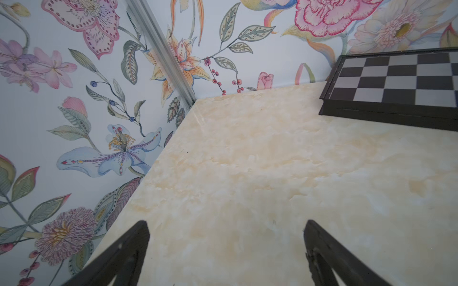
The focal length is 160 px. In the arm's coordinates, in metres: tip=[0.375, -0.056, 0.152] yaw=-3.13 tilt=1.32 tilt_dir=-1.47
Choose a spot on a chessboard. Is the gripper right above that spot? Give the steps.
Chessboard: pixel (399, 87)
Going straight down, the gripper lands at: (265, 277)
Error right in the image ≈ 0.258 m
Error up in the image ≈ 0.203 m
Image right, in the arm's axes = (cos(yaw), sin(yaw)) = (cos(-3.13), sin(-3.13)) = (-1.000, -0.012)
Image up, in the arm's axes = (-sin(yaw), cos(yaw)) = (0.012, -1.000)
Move = error right · image right + error up · image up = 0.258 · (-1.000, -0.012) + 0.203 · (0.012, -1.000) = (-0.256, -0.206) m
Goal = tip + move = (0.375, -0.056) + (-0.256, -0.206) = (0.119, -0.262) m
Distance to move = √((-0.256)² + (-0.206)²) = 0.329 m
Lined up (within 0.02 m)? 0.329 ≥ 0.02, so no
